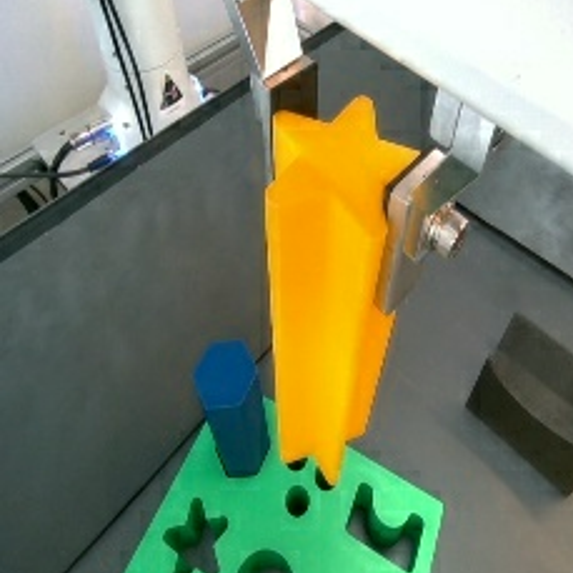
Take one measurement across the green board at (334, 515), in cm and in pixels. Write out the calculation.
Real size ≈ 25.5 cm
Opposite edges: (156, 515), (441, 515)
Apparent size = 441 − 156 = 285 px
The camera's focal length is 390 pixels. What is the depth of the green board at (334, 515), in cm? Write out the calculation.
Distance from the camera = focal length × real size ÷ apparent size = 390 × 25.5 ÷ 285 = 34.9 cm
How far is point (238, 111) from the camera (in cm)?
46.5
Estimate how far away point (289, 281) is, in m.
0.150
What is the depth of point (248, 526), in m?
0.345
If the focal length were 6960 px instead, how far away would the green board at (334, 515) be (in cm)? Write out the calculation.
Distance from the camera = focal length × real size ÷ apparent size = 6960 × 25.5 ÷ 285 = 622.7 cm
